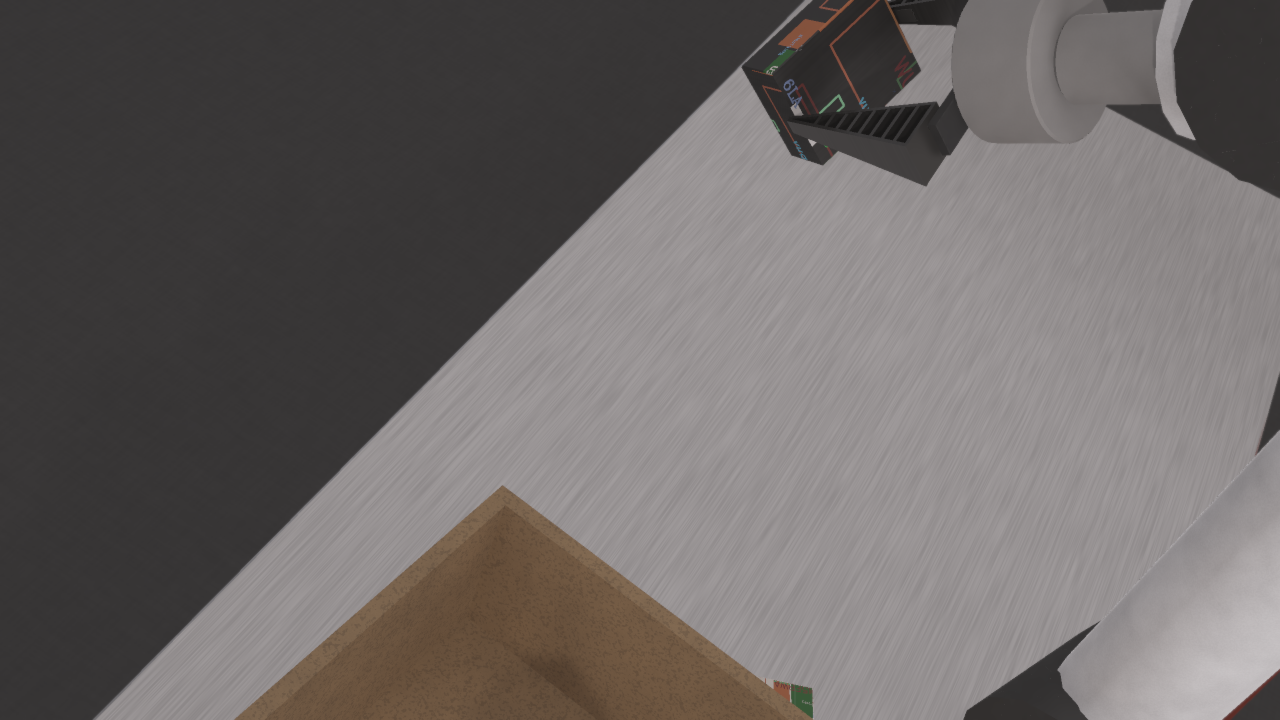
Straight-line distance, the box located at (x=830, y=66) to point (x=1261, y=700) in centimeters? Roughly is fine. Write numbers in words.
=> one hundred seventy-five centimetres
Between point (x=1261, y=700) and the box located at (x=830, y=66), which is further from where the shot was taken?
=> point (x=1261, y=700)
Depth estimate for point (x=338, y=359), please. Give it in centimeters. Roughly is fine. Write numbers in words.
=> two hundred twenty-three centimetres
Need the farther of point (x=228, y=666) and point (x=990, y=682) from the camera.
=> point (x=990, y=682)
Range to point (x=1070, y=28) in centimeters? Roughly is fine. Write numbers in words.
=> seventy-seven centimetres
If I'm looking through this camera, how far away is point (x=688, y=645) in centimeters? Roughly is fine. Write numbers in words.
=> eighty-nine centimetres
Any idea how far point (x=646, y=714) is from point (x=228, y=666) in centimeters? Roughly is fine. Write numbers in words.
=> twenty-five centimetres
Estimate depth: point (x=646, y=714). Give it in centimeters. Roughly is fine. Write numbers in words.
=> ninety-four centimetres
